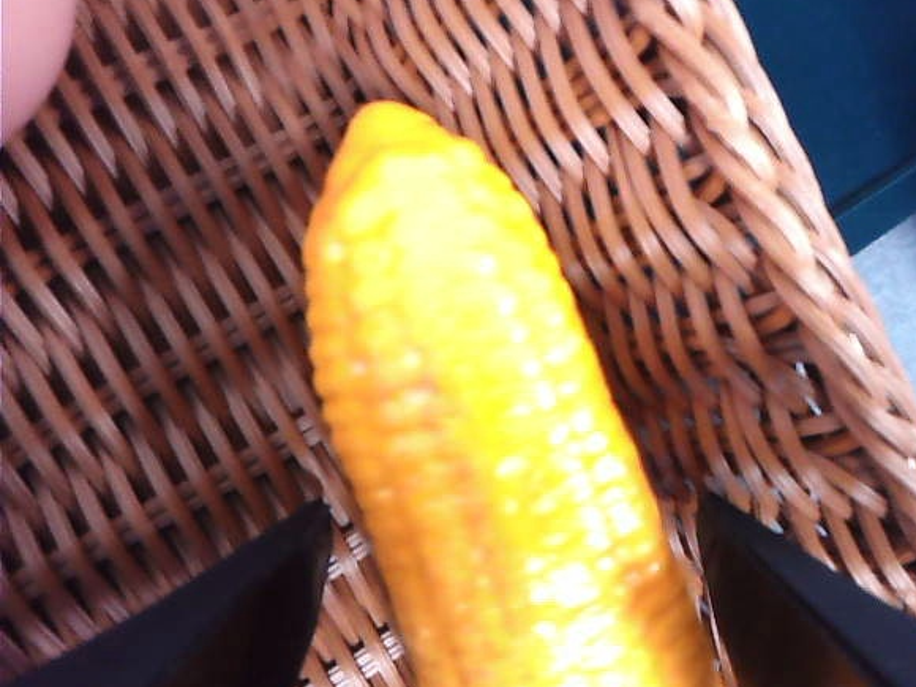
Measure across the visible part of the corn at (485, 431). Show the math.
True size ≈ 4.1 cm
Endpoints: (347, 479), (609, 390)
Size in pixels = √((609 − 347)² + (479 − 390)²) = 277 px
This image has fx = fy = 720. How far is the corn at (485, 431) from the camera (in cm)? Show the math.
Distance from the camera = focal length × true size ÷ size in pixels = 720 × 4.1 ÷ 277 = 10.7 cm
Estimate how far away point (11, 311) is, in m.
0.12
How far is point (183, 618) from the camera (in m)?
0.08
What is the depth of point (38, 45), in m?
0.10
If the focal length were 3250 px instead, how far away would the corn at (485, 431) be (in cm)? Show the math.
Distance from the camera = focal length × true size ÷ size in pixels = 3250 × 4.1 ÷ 277 = 48.1 cm
